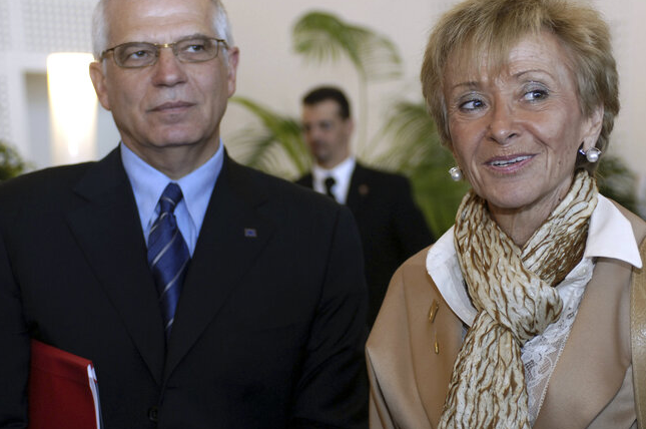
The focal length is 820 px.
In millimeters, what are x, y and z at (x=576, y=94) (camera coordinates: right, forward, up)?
(566, 1838, 268)

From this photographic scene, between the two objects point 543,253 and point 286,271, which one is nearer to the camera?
point 543,253

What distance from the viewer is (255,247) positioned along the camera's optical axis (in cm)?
217

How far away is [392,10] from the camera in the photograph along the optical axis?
26.5ft

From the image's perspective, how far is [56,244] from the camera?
210 cm

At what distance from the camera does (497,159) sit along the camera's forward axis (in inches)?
72.9

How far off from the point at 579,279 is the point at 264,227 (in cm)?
83

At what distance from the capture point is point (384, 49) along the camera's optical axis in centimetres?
785

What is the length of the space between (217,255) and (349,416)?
1.78 feet

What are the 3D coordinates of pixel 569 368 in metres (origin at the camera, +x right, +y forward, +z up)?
(0.52, 1.73, -0.32)

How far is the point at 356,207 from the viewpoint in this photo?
473cm

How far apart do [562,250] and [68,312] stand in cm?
119

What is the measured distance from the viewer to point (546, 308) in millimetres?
1752

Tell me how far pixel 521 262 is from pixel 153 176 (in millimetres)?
990

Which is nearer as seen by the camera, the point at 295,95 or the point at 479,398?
the point at 479,398

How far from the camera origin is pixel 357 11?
8.34 metres

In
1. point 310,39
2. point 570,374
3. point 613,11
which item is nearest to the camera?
point 570,374

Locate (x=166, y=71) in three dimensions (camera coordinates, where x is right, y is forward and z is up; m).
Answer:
(-0.40, 2.11, 0.37)

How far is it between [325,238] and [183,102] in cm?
52

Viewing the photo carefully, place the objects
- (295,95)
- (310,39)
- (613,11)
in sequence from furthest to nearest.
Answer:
(295,95), (310,39), (613,11)

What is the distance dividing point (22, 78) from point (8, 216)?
602 cm

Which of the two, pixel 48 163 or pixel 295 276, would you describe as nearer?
pixel 295 276

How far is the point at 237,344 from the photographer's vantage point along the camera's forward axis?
6.79ft
